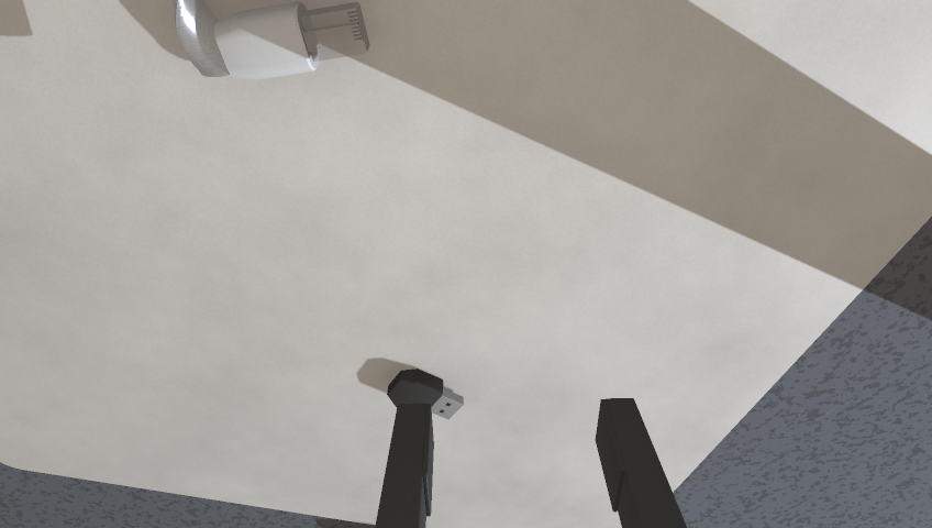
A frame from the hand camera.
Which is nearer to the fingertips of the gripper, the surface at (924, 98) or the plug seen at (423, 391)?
plug seen at (423, 391)

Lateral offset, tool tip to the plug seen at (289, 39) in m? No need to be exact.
0.06 to the left

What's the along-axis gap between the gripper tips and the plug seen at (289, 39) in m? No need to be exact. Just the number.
0.06

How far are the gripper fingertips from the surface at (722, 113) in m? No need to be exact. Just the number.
0.11

